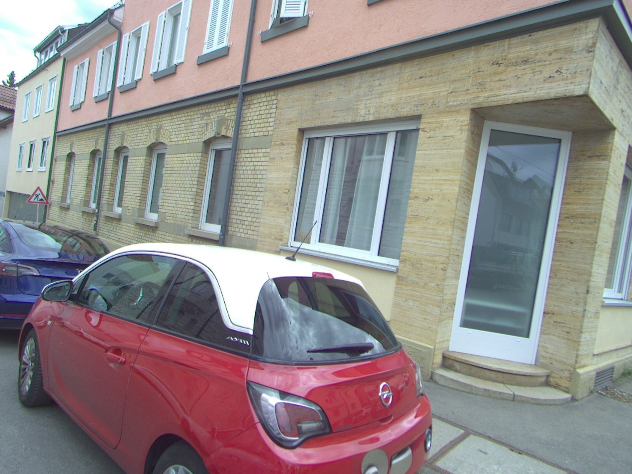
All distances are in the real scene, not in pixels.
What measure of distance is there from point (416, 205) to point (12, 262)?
4.88 metres

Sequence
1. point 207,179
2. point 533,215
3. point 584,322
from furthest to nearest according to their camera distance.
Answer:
point 207,179
point 533,215
point 584,322

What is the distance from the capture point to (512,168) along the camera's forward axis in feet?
16.8

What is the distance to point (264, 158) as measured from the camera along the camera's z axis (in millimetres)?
7235

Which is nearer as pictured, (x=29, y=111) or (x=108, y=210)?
(x=108, y=210)

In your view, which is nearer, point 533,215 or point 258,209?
point 533,215

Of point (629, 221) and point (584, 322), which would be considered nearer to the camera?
point (584, 322)

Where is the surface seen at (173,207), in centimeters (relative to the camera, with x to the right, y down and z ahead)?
(-348, -68, 935)

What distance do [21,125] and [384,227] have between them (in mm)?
25067

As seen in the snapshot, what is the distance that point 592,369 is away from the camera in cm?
509

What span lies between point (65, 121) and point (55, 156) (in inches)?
66.6

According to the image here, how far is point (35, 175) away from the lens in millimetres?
18595

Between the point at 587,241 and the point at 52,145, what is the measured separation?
64.7 feet

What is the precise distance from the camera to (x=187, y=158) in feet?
29.8

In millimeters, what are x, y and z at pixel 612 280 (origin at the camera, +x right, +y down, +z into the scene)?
(4720, 671, 6467)

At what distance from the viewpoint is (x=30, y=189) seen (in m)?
19.1

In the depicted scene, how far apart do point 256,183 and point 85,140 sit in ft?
34.1

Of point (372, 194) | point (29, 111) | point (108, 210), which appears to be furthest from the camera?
point (29, 111)

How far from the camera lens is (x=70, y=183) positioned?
51.4ft

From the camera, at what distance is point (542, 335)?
5.07 metres

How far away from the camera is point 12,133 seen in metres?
23.4

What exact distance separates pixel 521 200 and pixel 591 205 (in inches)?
29.0

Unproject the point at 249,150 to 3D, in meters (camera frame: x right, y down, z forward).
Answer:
(-1.31, -1.61, 7.56)
